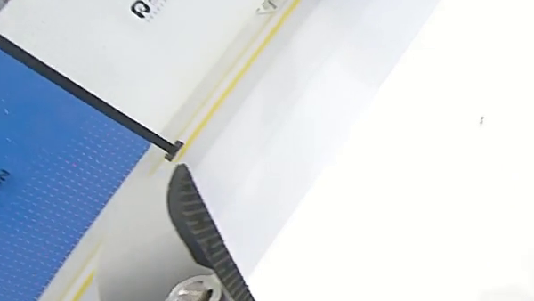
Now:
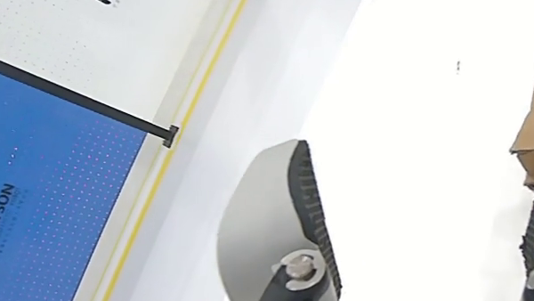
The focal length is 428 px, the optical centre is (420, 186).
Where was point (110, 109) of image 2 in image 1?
[121, 115]
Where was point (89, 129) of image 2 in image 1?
[96, 131]
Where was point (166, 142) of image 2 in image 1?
[169, 156]
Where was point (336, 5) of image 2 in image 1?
[358, 54]
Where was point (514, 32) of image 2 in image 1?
[532, 101]
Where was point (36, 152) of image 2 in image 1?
[39, 144]
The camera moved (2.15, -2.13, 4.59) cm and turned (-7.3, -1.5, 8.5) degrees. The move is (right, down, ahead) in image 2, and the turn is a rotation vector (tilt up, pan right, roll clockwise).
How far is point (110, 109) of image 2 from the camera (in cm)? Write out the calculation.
Same point in image 1: (121, 115)
Lens distortion: too large to triangulate
Depth by eye ≈ 228.2 cm
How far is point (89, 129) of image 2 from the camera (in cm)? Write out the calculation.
Same point in image 1: (96, 131)
Lens distortion: too large to triangulate
Depth by eye ≈ 222.0 cm
